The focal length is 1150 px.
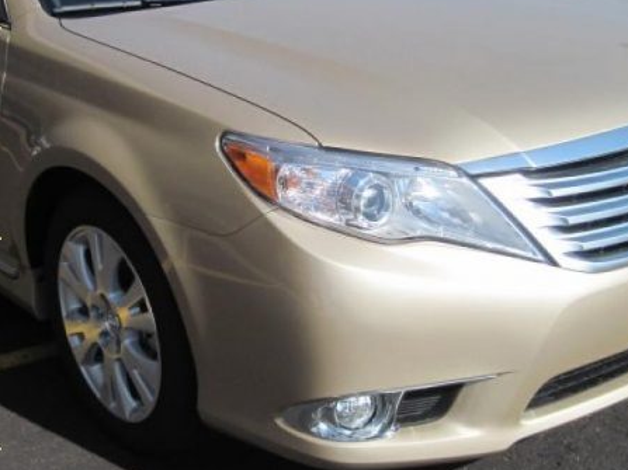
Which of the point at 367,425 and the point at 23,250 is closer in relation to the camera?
the point at 367,425

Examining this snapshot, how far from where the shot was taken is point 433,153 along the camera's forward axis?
102 inches

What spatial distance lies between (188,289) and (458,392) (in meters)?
0.67

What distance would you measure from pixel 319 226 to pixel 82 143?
0.79 meters

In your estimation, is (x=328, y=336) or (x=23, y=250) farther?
(x=23, y=250)

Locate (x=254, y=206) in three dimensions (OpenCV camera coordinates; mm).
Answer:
(-133, -63, 2583)

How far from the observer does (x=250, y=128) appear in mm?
2654

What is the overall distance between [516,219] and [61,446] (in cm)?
154

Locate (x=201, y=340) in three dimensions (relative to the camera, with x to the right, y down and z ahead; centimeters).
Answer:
(-27, 25, 274)

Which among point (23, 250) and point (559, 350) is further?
point (23, 250)

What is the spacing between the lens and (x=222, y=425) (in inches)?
110

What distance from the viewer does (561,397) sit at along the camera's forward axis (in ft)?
9.05

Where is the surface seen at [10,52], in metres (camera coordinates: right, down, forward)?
(-0.90, -0.54, 3.35)

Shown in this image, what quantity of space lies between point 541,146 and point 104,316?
128 centimetres

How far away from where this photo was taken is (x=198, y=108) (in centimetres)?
276

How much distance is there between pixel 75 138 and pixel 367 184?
2.92 ft

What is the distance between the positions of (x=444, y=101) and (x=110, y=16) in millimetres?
1150

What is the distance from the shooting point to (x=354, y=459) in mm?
2658

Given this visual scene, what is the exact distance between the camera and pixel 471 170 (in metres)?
2.57

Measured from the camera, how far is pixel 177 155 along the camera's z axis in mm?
2750

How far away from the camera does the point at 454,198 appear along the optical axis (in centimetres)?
256
